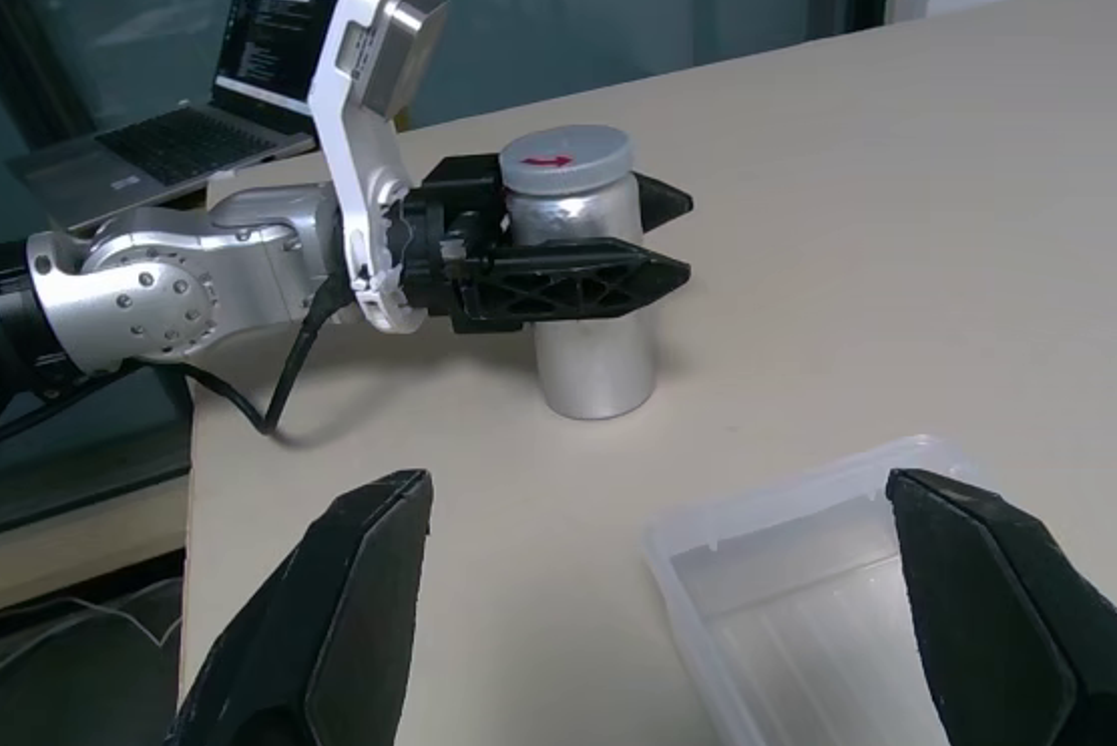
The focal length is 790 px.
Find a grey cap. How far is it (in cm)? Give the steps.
Position in the image: (571, 159)
Opposite edges: (501, 159), (631, 159)
Span in the image = 631 − 501 = 130 px
True span ≈ 4.8 cm
Depth = focal length × true span / span in the image = 790 × 4.8 / 130 = 29.2 cm
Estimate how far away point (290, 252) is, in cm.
31.0
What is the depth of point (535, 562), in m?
0.278
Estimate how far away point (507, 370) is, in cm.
38.4
